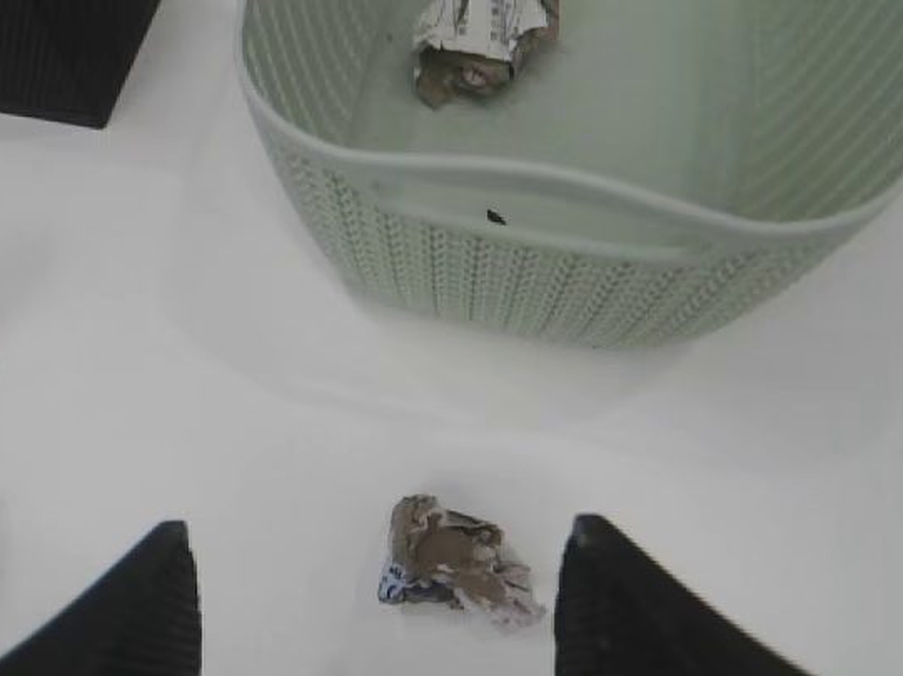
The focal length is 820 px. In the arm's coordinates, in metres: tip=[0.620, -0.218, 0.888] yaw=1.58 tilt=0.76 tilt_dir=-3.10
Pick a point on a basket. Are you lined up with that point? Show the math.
Basket: pixel (673, 162)
Where the gripper would land if it went straight down: (380, 585)
Offset right in the picture ≈ 0.098 m
Offset up in the picture ≈ 0.137 m
Picture right, in the arm's axes = (cos(yaw), sin(yaw)) = (cos(1.58), sin(1.58)) = (-0.009, 1.000)
Picture up, in the arm's axes = (-sin(yaw), cos(yaw)) = (-1.000, -0.009)
Move = offset right × picture right + offset up × picture up = 0.098 × (-0.009, 1.000) + 0.137 × (-1.000, -0.009) = (-0.138, 0.097) m
Target = tip + move = (0.620, -0.218) + (-0.138, 0.097) = (0.482, -0.121) m
Distance to move = √((-0.138)² + 0.097²) = 0.169 m
Lined up (within 0.02 m)? 0.169 ≥ 0.02, so no
